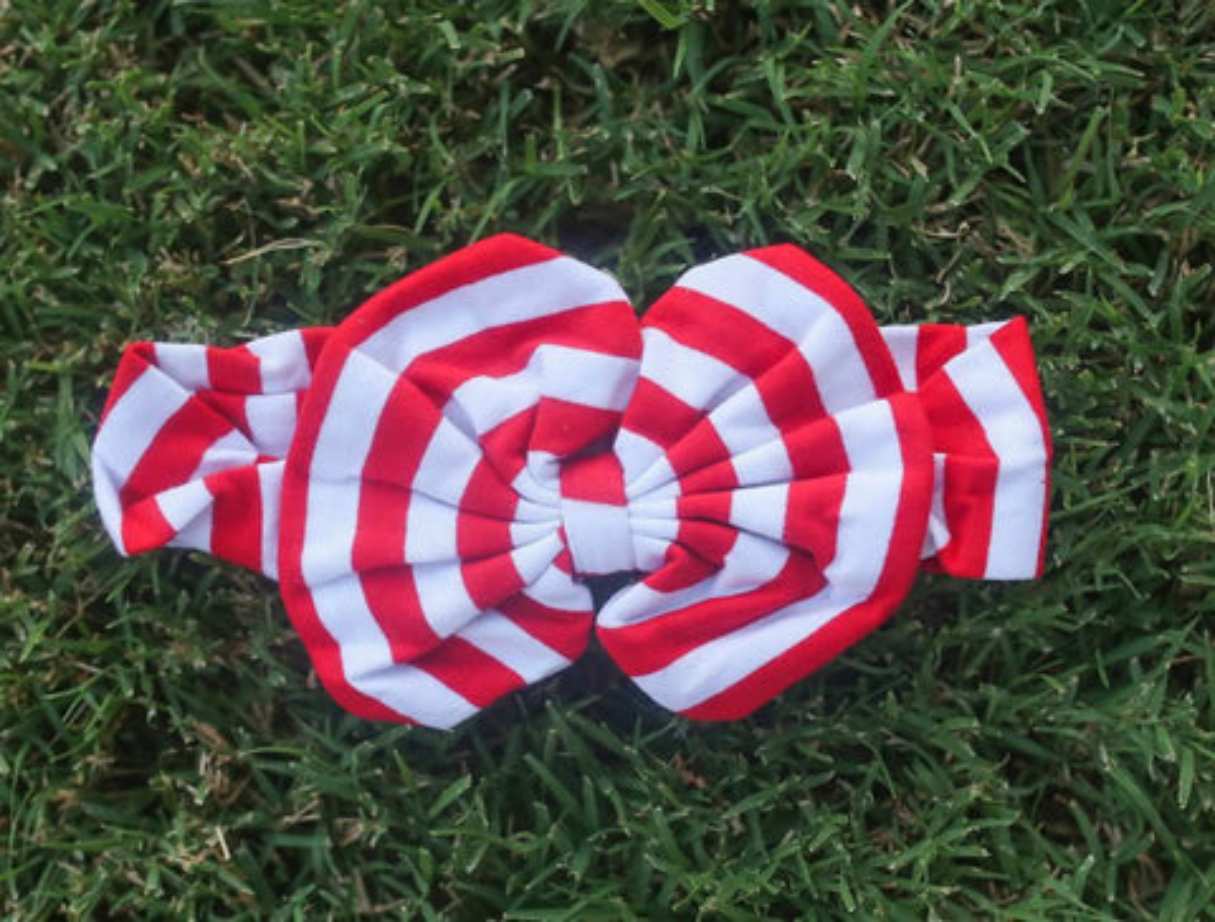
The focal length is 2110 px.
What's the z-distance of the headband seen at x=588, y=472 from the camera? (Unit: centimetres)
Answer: It's about 44.5 cm away.
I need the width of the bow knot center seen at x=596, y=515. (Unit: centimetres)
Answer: Looks like 1.3 cm.
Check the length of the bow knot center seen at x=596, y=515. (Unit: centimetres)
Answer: around 2.5 cm
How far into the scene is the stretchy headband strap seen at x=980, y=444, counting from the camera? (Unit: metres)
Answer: The camera is 0.450 m from the stretchy headband strap seen at x=980, y=444.
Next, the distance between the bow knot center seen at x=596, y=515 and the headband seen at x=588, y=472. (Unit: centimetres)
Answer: Just about 1.0 cm.
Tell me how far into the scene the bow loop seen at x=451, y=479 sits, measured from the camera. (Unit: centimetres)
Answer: Somewhere near 44.7 cm.
